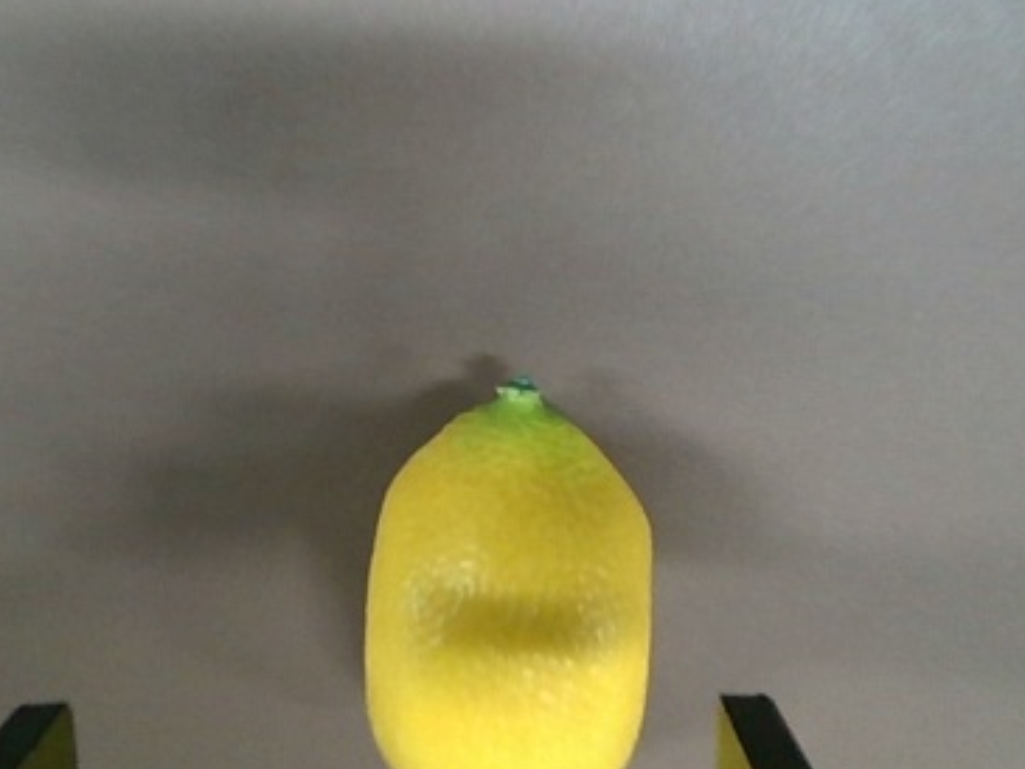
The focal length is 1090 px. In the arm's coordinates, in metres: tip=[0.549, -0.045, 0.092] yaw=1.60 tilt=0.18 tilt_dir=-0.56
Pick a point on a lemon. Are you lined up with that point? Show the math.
Lemon: at (509, 565)
Where the gripper would land: (429, 584)
Gap right in the image ≈ 0.015 m
Gap up in the image ≈ 0.005 m
Image right, in the arm's axes = (cos(yaw), sin(yaw)) = (cos(1.60), sin(1.60)) = (-0.029, 1.000)
Image up, in the arm's axes = (-sin(yaw), cos(yaw)) = (-1.000, -0.029)
Move = gap right × image right + gap up × image up = 0.015 × (-0.029, 1.000) + 0.005 × (-1.000, -0.029) = (-0.005, 0.015) m
Target = tip + move = (0.549, -0.045) + (-0.005, 0.015) = (0.544, -0.030) m
Distance to move = √((-0.005)² + 0.015²) = 0.016 m
Lined up (within 0.02 m)? 0.016 < 0.02, so yes
